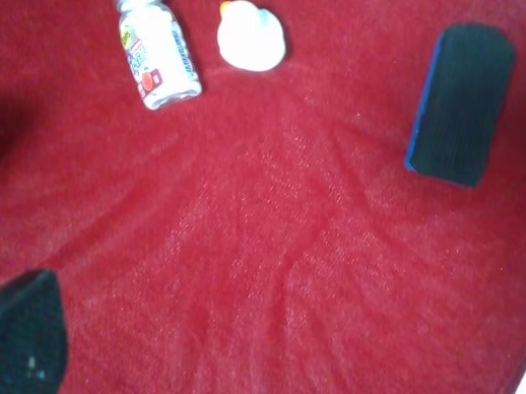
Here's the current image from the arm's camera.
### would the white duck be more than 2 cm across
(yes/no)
Yes

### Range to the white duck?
42.1 cm, roughly.

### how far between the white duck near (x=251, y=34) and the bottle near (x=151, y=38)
I'd say 6.6 cm.

